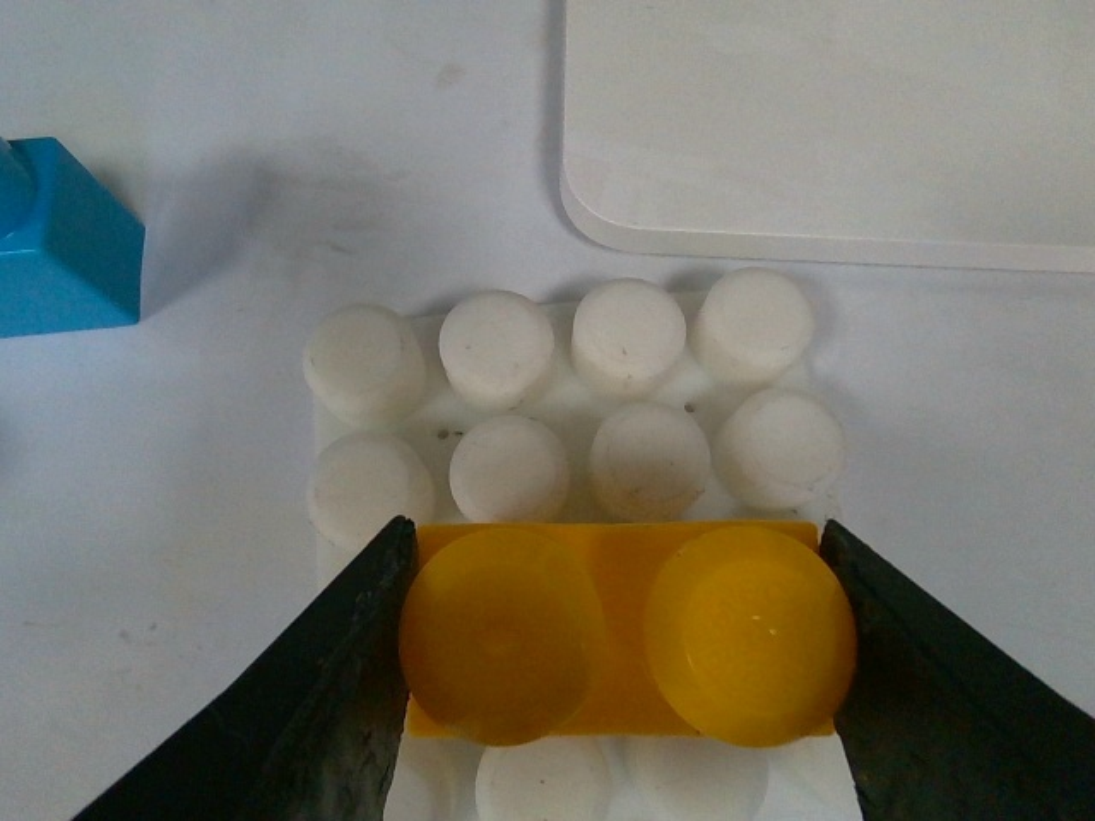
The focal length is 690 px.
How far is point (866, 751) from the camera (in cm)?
8.7
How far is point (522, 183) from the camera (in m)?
0.20
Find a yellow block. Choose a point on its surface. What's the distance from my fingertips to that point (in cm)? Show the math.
Where the fingertips would meet: pixel (615, 543), depth ≈ 10.2 cm
Yellow block: pixel (681, 628), depth ≈ 8.2 cm
Ahead = object depth - fingertip depth = 8.2 - 10.2 = -2.0 cm
Right of the fingertips ≈ 0.6 cm
Down from the fingertips ≈ 0.7 cm
Distance = sqrt(ahead^2 + right^2 + down^2) = sqrt((-2.0)^2 + 0.6^2 + 0.7^2) = 2.2 cm
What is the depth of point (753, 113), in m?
0.19
